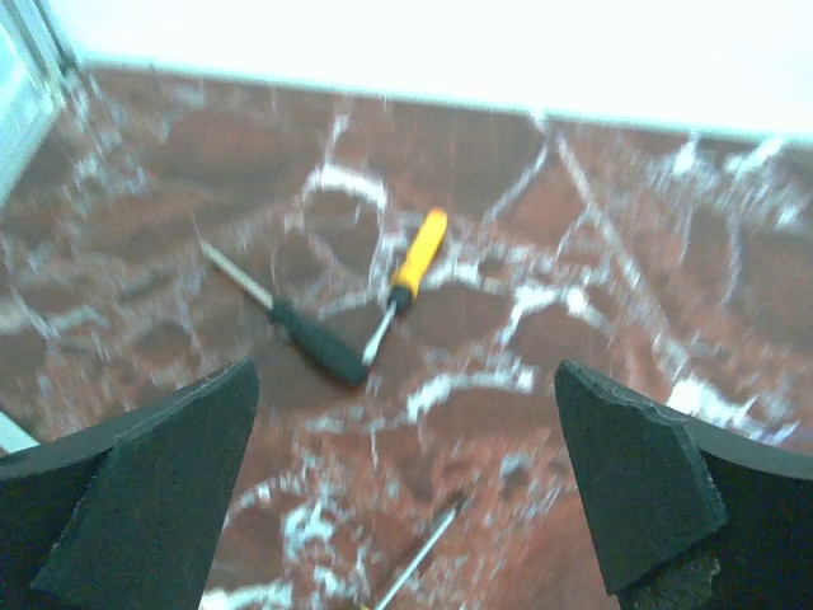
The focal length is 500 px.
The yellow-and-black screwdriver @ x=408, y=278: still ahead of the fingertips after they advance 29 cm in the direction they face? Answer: No
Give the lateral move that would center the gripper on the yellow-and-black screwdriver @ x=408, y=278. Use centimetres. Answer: Right by 0.6 cm
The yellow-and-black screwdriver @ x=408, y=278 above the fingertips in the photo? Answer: Yes
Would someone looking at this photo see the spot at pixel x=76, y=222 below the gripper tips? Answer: No
